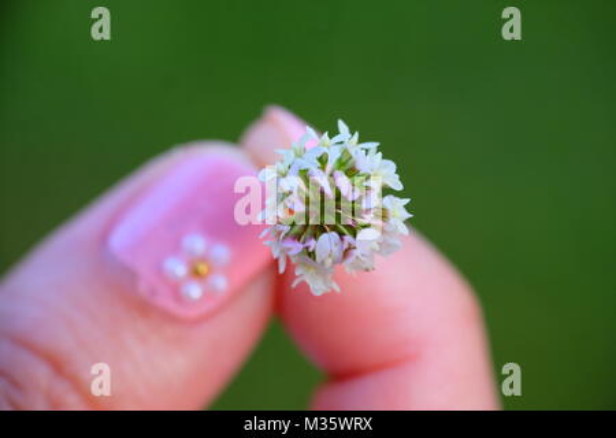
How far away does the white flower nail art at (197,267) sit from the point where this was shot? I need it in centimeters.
10.1 cm.

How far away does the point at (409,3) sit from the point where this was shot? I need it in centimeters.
13.4 cm.

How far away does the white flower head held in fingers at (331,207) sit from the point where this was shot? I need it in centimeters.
8.0 cm.

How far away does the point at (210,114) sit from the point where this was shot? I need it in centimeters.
14.2 cm.

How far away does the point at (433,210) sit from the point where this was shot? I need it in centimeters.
14.3 cm.

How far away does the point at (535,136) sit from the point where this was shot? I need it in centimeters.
14.0 cm.

